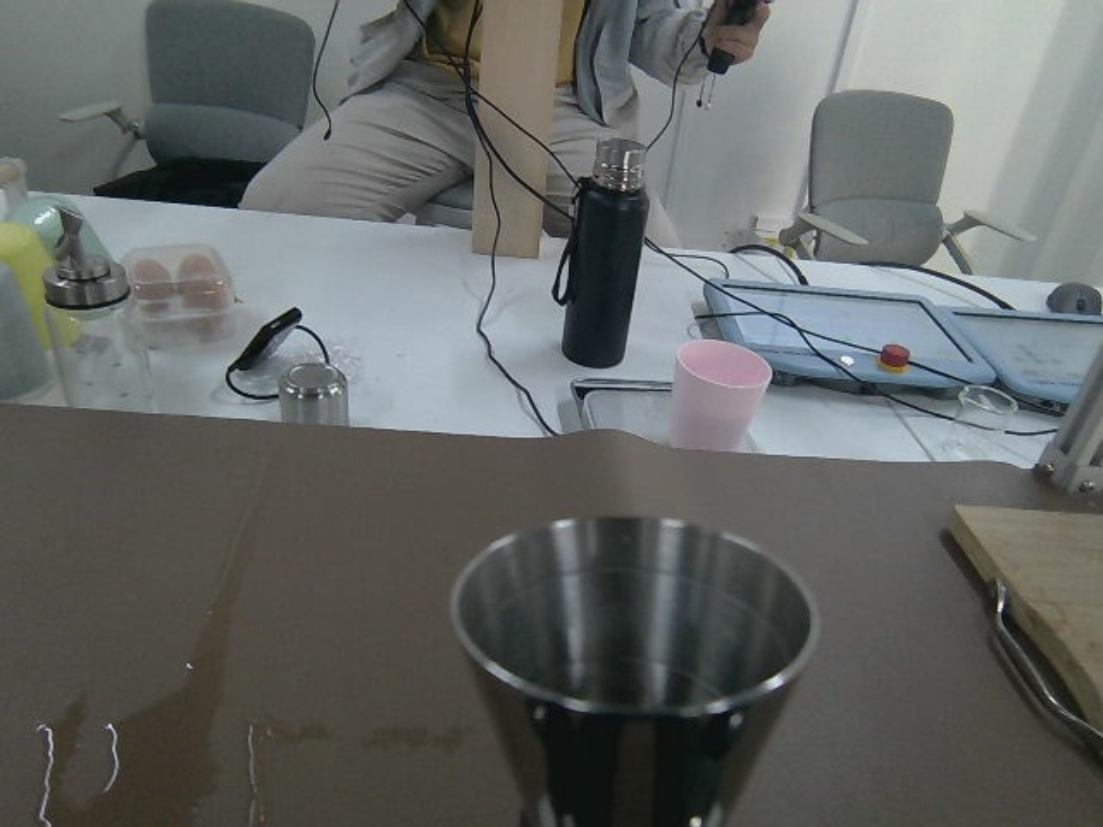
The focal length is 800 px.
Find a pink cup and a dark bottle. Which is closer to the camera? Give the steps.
Pink cup: at (721, 378), depth: about 64.5 cm
Dark bottle: at (610, 214), depth: about 77.7 cm
Comparison: 64.5 < 77.7
Closer to the camera: pink cup
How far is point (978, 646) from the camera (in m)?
0.428
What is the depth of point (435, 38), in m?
1.354
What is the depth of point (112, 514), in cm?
44.1
